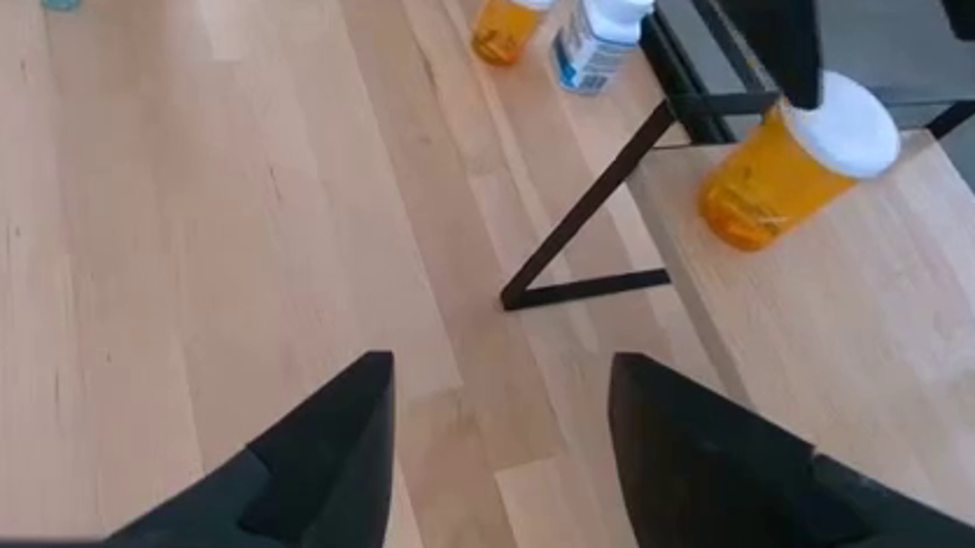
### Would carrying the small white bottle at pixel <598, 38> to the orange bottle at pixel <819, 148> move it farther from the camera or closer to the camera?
Closer.

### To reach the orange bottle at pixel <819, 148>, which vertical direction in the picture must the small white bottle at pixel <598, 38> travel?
Down.

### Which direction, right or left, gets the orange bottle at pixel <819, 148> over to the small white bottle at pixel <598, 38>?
Left.

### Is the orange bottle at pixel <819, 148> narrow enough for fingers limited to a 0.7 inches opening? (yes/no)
No.

